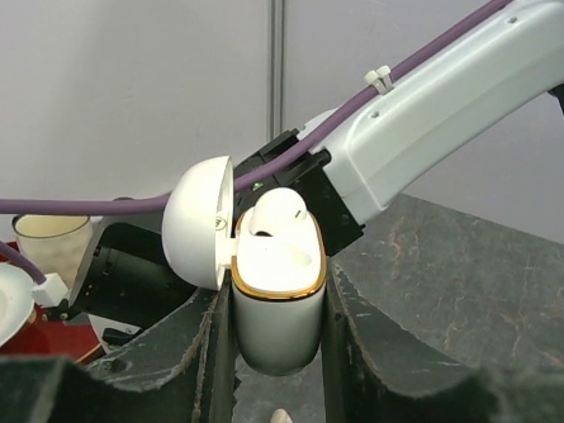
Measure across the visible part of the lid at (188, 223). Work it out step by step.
Physical span ~ 1.8 cm
Edge pixels: (162, 223), (231, 223)
Span in pixels = 231 - 162 = 69 px
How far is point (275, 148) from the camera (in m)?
0.309
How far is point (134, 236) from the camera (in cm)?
27.5
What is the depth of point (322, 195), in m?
0.275
